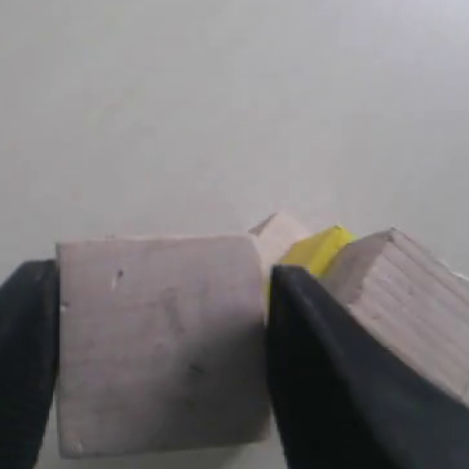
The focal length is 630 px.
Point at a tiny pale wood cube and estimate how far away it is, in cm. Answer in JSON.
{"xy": [200, 380], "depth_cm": 7.8}
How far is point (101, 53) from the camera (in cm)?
45.9
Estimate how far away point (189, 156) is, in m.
0.44
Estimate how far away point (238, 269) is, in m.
0.12
